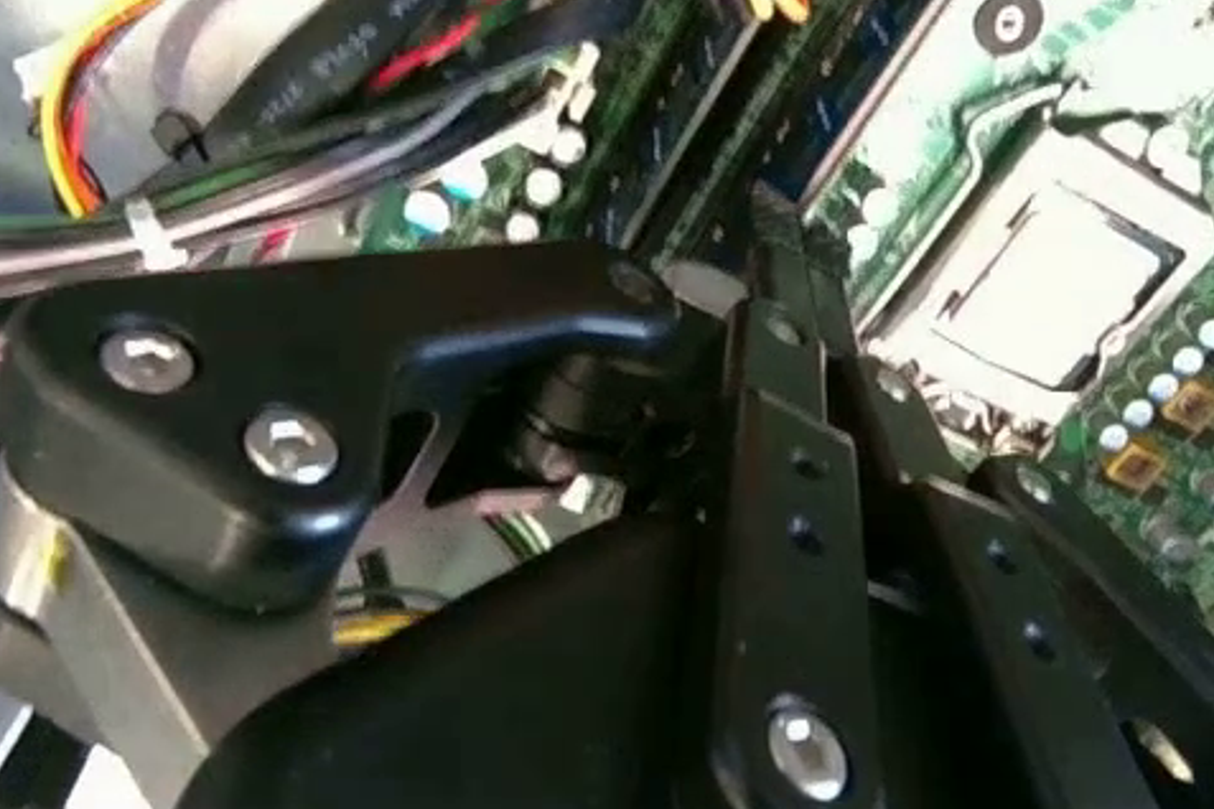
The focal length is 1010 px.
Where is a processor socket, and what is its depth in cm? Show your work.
Position in the image: (1075, 248)
Edges: (955, 388), (1140, 169)
Span in pixels = √((1140 − 955)² + (388 − 169)²) = 287 px
True span ≈ 5.3 cm
Distance from the camera = focal length × true span / span in pixels = 1010 × 5.3 / 287 = 18.7 cm
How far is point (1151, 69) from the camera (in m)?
0.173
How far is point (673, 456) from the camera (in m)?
0.109
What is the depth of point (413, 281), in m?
0.096
